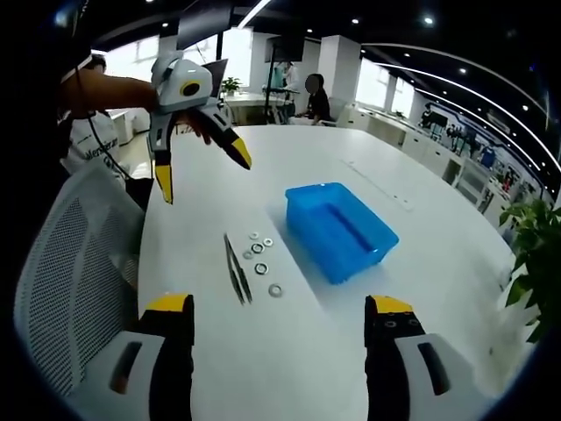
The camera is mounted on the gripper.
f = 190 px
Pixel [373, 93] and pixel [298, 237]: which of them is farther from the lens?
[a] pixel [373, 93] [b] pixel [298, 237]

[a]

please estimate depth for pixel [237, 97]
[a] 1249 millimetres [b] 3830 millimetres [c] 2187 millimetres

[c]

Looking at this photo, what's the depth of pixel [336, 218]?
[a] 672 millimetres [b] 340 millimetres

[b]

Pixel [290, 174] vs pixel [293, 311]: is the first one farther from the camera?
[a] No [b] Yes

[b]

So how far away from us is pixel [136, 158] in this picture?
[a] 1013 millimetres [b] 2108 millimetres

[b]

